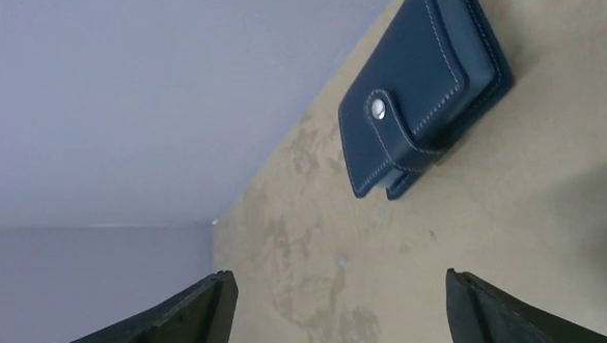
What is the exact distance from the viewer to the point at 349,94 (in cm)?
26.5

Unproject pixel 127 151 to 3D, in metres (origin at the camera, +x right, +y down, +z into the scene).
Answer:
(-0.182, -0.020, 0.488)

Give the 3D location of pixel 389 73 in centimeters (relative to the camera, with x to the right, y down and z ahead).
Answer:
(4.3, -4.8, 22.0)

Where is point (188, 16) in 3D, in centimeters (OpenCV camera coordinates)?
(-6.9, -9.5, 28.3)

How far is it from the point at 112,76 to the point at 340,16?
0.175 m

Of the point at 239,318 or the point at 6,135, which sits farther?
the point at 239,318

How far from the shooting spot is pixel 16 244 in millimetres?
780

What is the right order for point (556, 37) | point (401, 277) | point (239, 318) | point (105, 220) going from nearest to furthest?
point (556, 37), point (401, 277), point (239, 318), point (105, 220)

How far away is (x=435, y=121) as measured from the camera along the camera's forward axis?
18.9cm

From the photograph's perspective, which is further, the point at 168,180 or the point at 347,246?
the point at 168,180

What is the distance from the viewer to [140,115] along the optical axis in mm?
410

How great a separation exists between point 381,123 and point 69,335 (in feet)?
2.446

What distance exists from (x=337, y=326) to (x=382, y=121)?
177 mm

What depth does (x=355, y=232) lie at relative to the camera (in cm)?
30.5

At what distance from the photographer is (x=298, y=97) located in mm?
389

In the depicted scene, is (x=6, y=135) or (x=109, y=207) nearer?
(x=6, y=135)

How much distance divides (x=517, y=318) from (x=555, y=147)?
8.9 cm

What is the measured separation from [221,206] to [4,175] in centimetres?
28.6

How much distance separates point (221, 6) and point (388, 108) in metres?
0.128

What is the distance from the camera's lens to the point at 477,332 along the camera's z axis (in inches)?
4.45

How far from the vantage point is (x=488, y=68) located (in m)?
0.171

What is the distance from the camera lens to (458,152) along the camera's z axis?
0.207 metres

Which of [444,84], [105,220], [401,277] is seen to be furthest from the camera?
[105,220]
